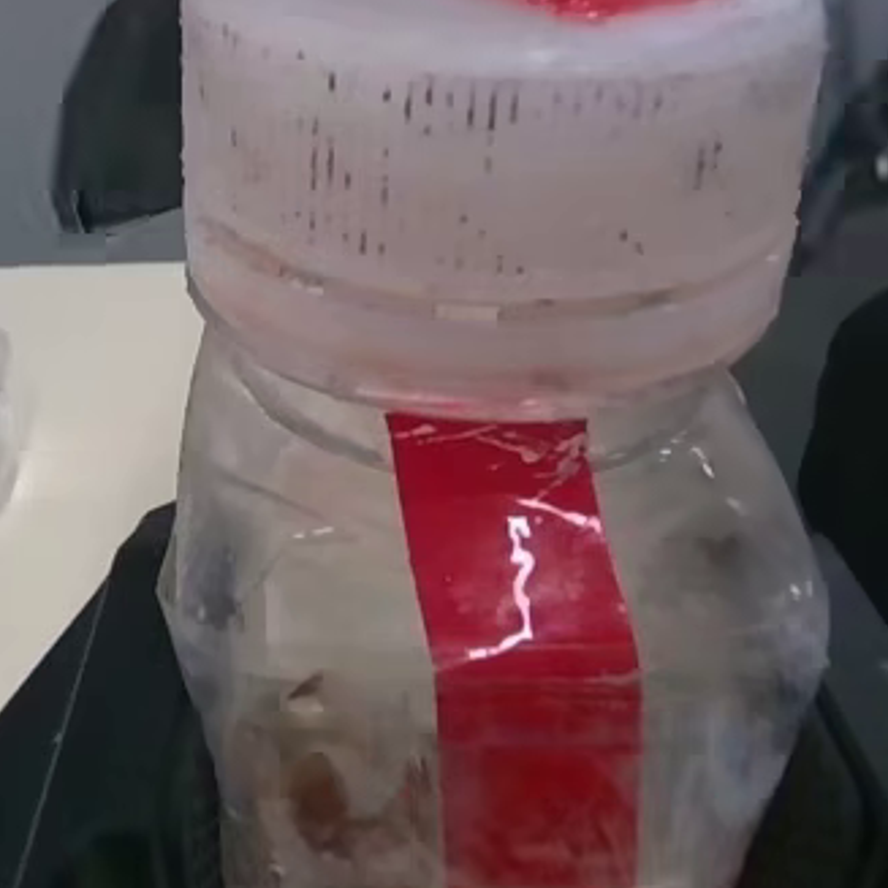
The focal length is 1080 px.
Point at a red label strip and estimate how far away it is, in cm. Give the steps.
Pixel: (525, 617)
Endpoints: (442, 743), (642, 721)
Size in the image = sqrt((642 - 442)**2 + (743 - 721)**2) = 201 px
Actual size ~ 1.1 cm
Depth = focal length * actual size / size in the image = 1080 * 1.1 / 201 = 5.9 cm
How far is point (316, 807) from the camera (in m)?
0.06
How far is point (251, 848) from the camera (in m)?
0.07
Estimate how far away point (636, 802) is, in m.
0.06
